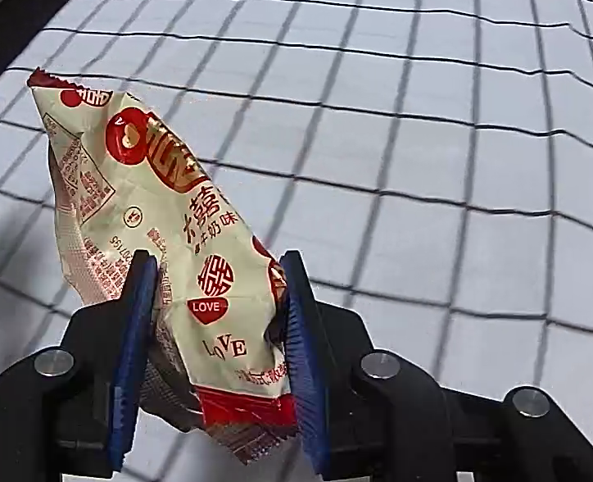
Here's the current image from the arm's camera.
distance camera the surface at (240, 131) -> around 0.244 m
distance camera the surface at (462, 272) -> around 0.190 m
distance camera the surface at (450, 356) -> around 0.174 m
